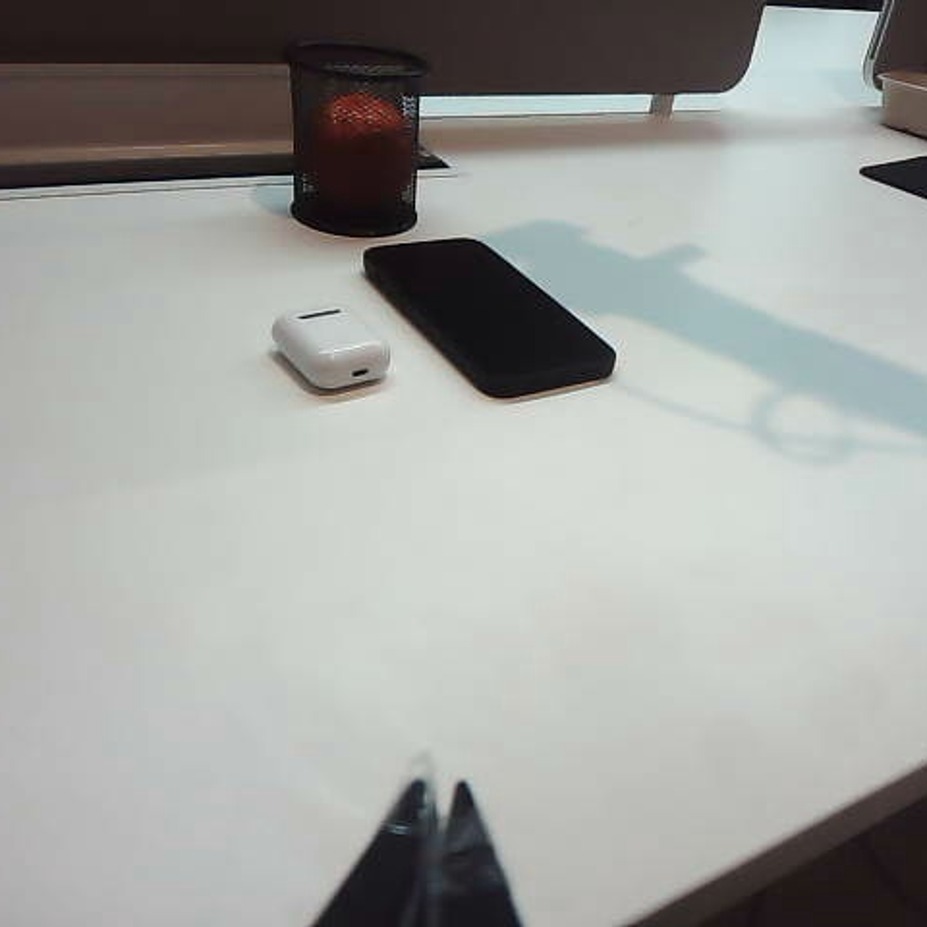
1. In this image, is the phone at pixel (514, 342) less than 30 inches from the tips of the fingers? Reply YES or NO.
YES
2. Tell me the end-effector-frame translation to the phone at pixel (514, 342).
0.1 inches to the right, 3.2 inches down, 14.1 inches forward
